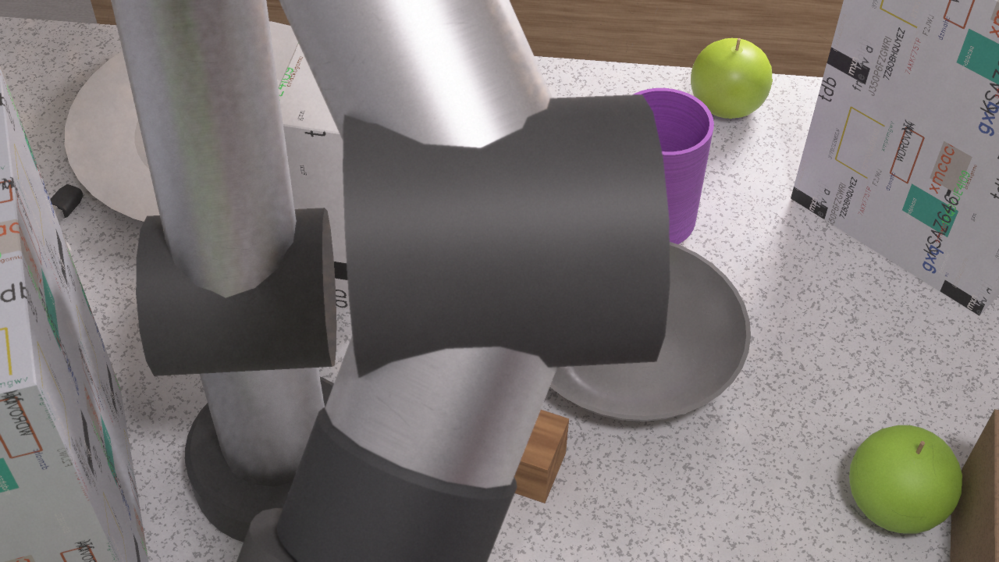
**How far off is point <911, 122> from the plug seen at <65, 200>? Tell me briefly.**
approx 59.0 cm

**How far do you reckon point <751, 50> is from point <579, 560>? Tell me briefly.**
About 42.7 cm.

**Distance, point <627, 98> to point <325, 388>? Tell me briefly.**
Close to 45.6 cm.

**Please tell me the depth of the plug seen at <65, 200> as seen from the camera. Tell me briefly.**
Around 93.7 cm.

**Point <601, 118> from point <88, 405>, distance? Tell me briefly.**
Straight line: 38.7 cm.

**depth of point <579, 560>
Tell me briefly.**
The depth is 77.1 cm.

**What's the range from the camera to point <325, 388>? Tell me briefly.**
Estimated at 80.6 cm.

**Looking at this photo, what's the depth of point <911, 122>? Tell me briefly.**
About 83.8 cm.

